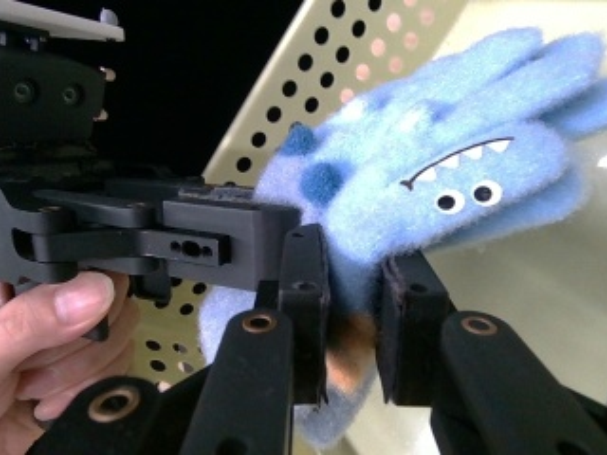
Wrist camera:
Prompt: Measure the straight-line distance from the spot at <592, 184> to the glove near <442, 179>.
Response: 0.112 m

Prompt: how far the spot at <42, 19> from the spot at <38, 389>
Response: 0.135 m

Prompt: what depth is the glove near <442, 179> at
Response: 0.082 m

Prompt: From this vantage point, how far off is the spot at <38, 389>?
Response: 0.154 m

